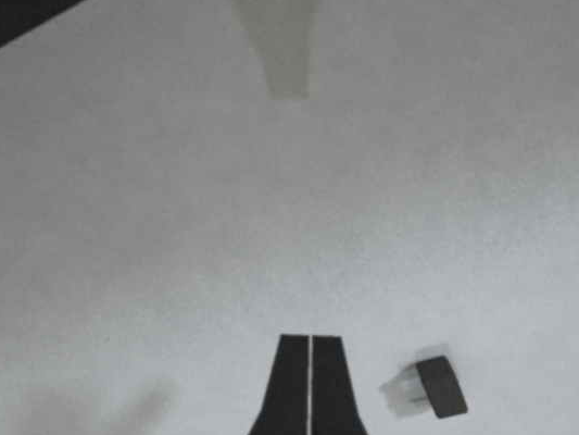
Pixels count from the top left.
Operator: What is the depth value of the spot at (307, 15)?
A) 0.103 meters
B) 0.253 meters
C) 0.161 meters
D) 0.397 meters
Robot: C
Operator: Can you measure the charger at (437, 388) to the spot at (66, 225)?
A) 0.311 meters
B) 0.144 meters
Robot: A
Operator: Is the spot at (389, 412) nearer the camera than the spot at (28, 140), or is it the reverse?
A) the spot at (389, 412)
B) the spot at (28, 140)
Robot: B
